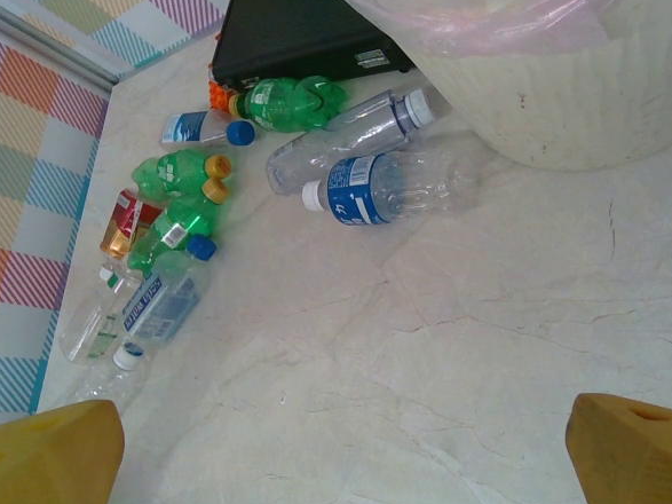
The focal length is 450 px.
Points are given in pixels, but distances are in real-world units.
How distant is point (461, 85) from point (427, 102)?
0.141 metres

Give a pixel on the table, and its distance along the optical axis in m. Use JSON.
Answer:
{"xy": [456, 354], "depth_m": 0.365}

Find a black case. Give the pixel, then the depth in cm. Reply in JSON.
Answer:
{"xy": [301, 28], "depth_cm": 48.4}

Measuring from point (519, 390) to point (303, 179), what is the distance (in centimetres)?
27.7

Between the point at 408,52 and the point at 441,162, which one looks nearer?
the point at 408,52

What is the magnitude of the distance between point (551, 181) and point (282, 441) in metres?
0.340

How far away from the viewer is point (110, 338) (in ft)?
2.004

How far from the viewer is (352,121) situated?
42.6 centimetres

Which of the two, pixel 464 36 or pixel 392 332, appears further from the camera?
pixel 392 332

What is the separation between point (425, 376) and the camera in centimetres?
37.5

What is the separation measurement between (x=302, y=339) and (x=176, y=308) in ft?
0.597

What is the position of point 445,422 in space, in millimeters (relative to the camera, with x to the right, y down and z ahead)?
(87, 135, 356)

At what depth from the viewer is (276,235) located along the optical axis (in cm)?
51.5

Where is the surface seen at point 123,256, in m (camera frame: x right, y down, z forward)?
(-0.292, 0.006, 0.613)

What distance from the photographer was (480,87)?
25.8 centimetres

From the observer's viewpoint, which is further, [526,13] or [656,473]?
[526,13]

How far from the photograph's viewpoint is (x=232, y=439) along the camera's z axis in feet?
1.554

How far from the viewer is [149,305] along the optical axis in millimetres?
523

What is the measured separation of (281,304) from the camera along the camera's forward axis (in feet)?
1.588
